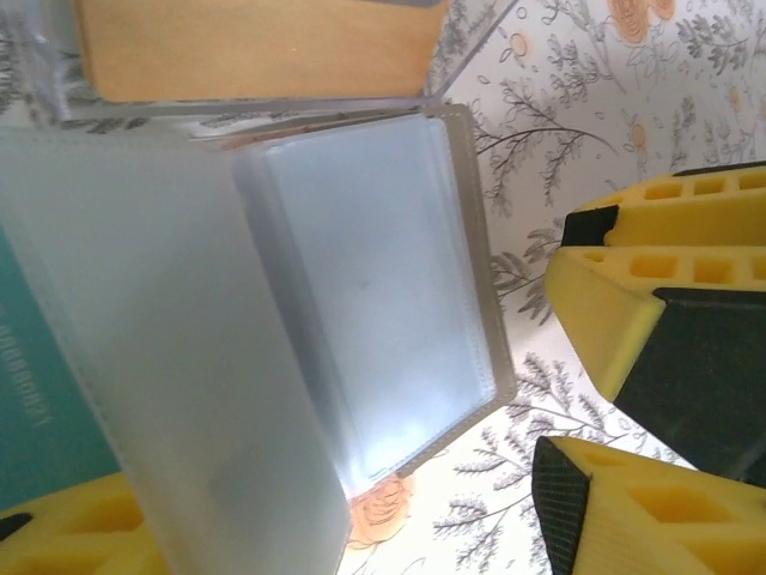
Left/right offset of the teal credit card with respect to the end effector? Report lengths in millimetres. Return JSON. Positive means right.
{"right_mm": -64}
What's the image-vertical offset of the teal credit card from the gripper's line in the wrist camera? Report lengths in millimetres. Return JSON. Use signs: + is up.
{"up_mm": 7}
